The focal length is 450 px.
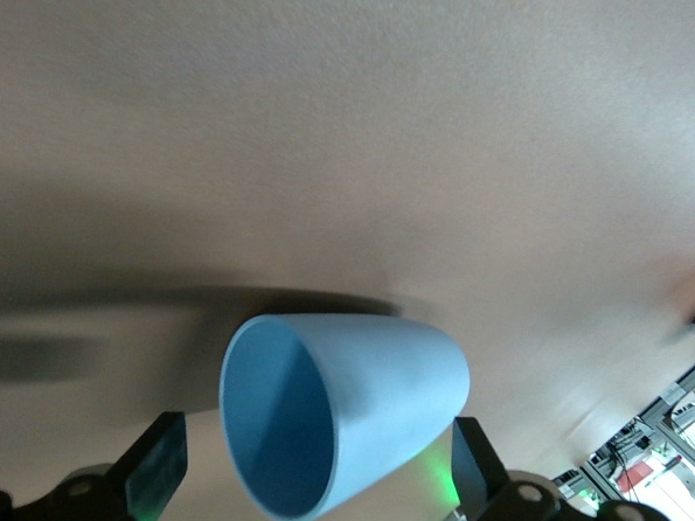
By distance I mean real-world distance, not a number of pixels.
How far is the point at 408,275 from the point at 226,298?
3.77 inches

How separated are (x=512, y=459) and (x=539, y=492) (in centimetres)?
68.8

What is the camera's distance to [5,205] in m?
0.116

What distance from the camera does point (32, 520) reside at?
0.102 m

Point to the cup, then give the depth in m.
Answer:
(380,382), 0.165 m

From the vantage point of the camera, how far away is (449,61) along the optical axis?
0.160m

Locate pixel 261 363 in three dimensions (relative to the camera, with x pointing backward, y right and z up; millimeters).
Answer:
(-197, -38, -45)

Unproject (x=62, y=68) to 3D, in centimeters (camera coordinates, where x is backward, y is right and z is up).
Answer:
(-10.5, -6.6, 4.4)

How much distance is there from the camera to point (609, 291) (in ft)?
1.376

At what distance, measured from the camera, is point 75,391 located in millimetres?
167

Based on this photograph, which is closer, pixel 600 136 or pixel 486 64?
pixel 486 64

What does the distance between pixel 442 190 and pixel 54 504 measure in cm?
17.2

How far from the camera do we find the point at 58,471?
0.619 feet

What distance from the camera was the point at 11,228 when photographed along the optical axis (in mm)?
121

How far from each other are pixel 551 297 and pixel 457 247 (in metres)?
0.159

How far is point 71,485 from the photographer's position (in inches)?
4.13

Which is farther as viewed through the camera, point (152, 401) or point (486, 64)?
point (152, 401)

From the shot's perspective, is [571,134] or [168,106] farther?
[571,134]
